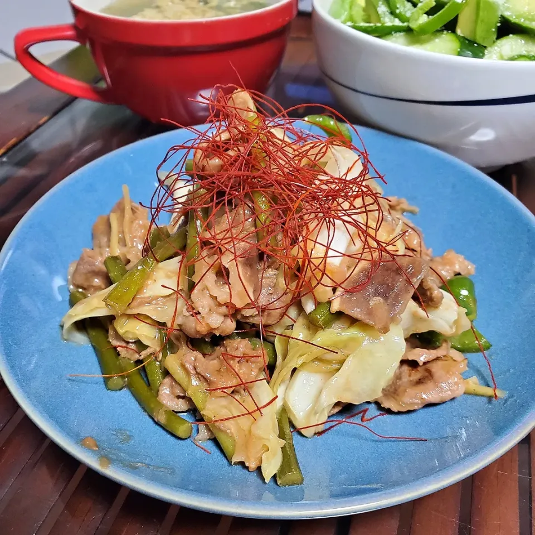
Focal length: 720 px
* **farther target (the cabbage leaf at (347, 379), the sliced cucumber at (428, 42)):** The sliced cucumber
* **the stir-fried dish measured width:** 0.178 metres
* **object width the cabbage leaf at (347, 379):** 0.033 metres
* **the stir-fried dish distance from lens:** 0.310 metres
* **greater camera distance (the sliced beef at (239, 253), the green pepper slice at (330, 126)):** The green pepper slice
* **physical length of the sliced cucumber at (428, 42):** 0.042 metres
